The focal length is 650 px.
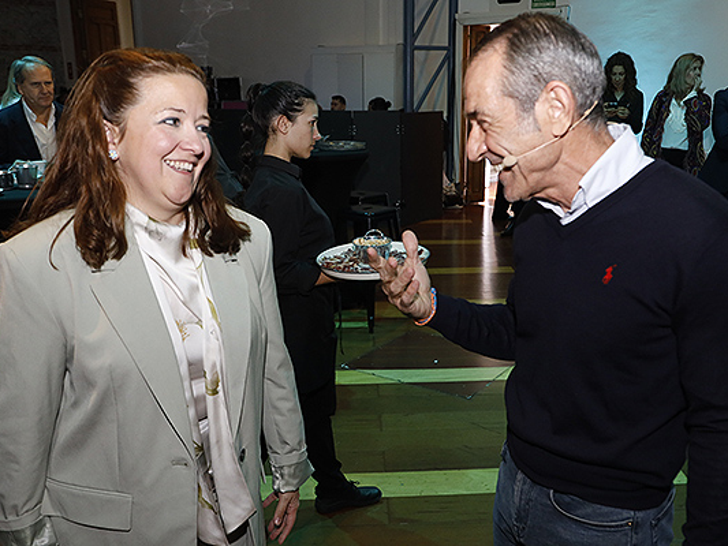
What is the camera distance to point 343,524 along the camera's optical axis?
2475mm

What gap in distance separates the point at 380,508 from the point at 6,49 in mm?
9253

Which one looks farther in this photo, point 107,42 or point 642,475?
point 107,42

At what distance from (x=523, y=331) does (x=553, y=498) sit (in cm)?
32

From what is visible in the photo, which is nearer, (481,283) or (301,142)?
(301,142)

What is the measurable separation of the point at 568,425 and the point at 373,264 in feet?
1.64

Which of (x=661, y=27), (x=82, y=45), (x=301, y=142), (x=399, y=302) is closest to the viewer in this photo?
(x=399, y=302)

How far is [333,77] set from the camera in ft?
32.5

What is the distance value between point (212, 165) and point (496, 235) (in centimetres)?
609

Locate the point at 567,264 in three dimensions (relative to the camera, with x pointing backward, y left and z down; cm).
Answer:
(-114, -36, -2)

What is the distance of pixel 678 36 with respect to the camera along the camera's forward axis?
8100 millimetres

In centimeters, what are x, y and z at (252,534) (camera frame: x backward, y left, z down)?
(-140, 24, 56)

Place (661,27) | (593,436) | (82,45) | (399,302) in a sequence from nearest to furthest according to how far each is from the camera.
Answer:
(593,436) < (399,302) < (661,27) < (82,45)

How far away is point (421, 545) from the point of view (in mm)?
2347

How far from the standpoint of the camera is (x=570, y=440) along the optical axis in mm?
1165

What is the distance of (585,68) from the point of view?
109 cm

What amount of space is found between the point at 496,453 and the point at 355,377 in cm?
107

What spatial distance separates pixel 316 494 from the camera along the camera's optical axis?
2.59 metres

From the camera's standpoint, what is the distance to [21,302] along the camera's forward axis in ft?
3.74

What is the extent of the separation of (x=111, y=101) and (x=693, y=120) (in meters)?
5.18

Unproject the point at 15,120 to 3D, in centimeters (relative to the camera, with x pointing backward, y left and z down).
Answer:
(-417, 221, -97)

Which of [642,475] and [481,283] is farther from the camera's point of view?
[481,283]

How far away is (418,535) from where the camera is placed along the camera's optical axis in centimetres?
240
